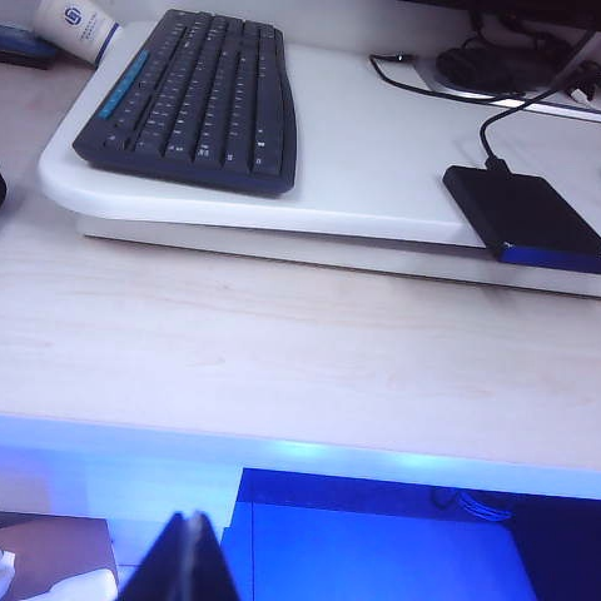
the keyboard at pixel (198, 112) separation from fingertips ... 16.3in
